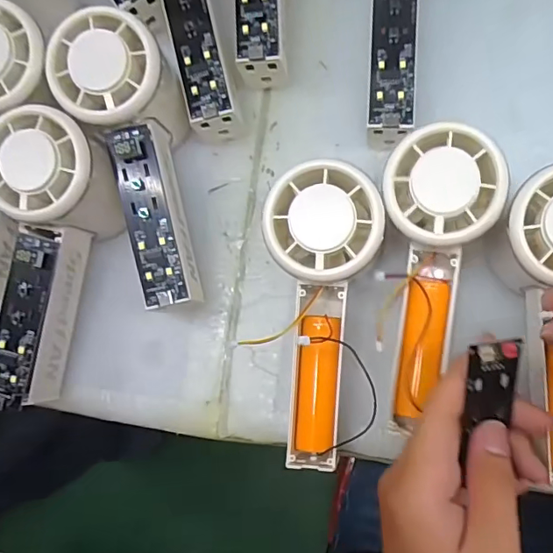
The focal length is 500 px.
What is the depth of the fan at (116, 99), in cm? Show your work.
Edge pixels: (76, 11), (201, 300)
Real span ≈ 17.4 cm
Apparent span = sqrt((201 - 76)^2 + (300 - 11)^2) = 315 px
Depth = focal length * real span / apparent span = 500 * 17.4 / 315 = 27.6 cm
